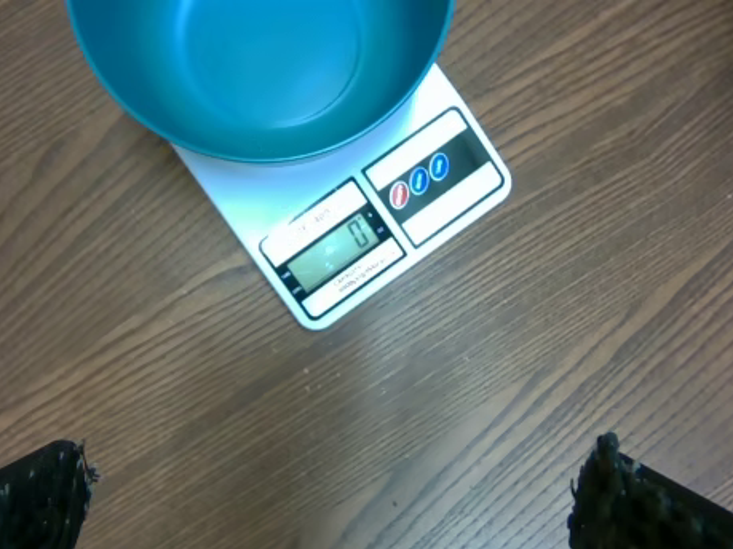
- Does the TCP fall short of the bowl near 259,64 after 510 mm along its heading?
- No.
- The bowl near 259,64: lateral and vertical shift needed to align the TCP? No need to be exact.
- Left by 46 mm / up by 57 mm.
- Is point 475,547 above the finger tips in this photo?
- No.
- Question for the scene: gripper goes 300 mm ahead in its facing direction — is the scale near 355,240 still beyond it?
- No.
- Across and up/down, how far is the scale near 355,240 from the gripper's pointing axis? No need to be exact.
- Right by 9 mm / down by 35 mm.
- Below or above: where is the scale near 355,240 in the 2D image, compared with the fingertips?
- Above.
